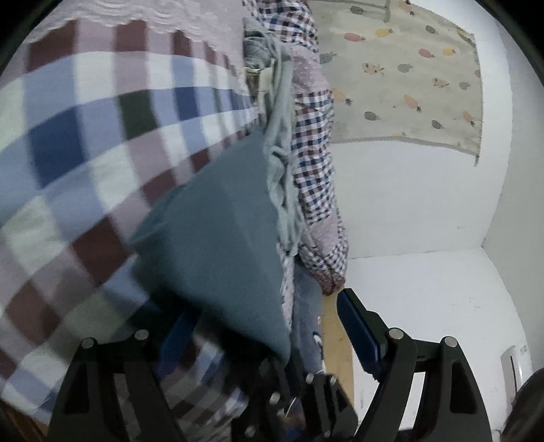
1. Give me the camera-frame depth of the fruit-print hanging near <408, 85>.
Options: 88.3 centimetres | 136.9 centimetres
88.3 centimetres
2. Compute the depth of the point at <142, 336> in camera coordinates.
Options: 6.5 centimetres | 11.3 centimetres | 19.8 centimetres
6.5 centimetres
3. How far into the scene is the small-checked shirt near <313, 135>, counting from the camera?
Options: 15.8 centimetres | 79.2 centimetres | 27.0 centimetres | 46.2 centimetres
79.2 centimetres
